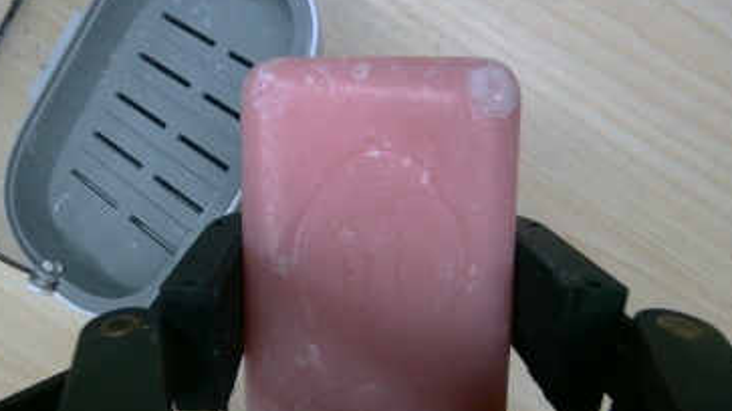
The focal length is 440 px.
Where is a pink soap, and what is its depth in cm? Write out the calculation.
Pixel: (380, 135)
Edge pixels: (245, 253), (513, 253)
Apparent size = 513 − 245 = 268 px
Actual size ≈ 4.9 cm
Depth = focal length × actual size / apparent size = 440 × 4.9 / 268 = 8.0 cm
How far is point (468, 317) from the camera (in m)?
0.078
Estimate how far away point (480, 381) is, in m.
0.080
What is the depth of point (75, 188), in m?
0.163
